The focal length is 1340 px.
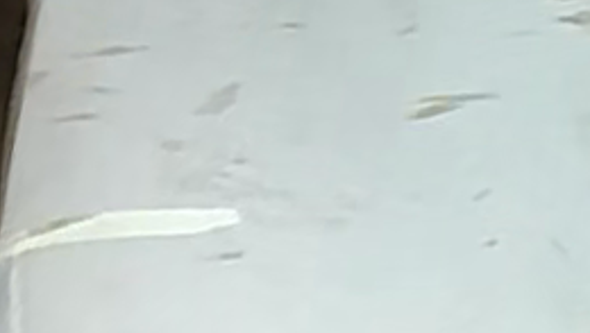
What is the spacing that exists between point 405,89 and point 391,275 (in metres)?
0.153

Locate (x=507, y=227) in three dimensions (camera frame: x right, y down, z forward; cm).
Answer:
(10.1, 2.9, 63.1)

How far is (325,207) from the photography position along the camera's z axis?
0.624 metres

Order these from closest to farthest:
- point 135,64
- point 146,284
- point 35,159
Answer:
point 146,284 → point 35,159 → point 135,64

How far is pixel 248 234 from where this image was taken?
0.607 m

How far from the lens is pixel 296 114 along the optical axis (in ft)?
2.266

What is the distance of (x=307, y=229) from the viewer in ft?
2.005

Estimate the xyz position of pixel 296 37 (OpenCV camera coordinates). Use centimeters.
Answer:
(0.1, -7.2, 74.8)

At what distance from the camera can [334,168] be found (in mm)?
652

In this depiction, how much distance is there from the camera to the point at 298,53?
73.6 centimetres

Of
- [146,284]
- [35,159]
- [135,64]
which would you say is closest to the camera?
[146,284]

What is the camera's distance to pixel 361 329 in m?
0.556

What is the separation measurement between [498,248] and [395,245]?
49 mm

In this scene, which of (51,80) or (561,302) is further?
(51,80)

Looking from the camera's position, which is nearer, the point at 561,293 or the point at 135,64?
the point at 561,293

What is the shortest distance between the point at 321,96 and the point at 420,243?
13.0 centimetres

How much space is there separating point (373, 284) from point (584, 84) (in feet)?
0.702

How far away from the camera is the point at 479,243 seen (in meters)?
0.614

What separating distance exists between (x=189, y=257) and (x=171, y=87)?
0.142 metres

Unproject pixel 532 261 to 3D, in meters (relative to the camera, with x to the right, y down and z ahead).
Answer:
(0.109, 0.044, 0.611)

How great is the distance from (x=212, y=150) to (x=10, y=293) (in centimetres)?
13.8

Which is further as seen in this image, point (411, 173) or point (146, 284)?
point (411, 173)

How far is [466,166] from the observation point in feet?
2.163
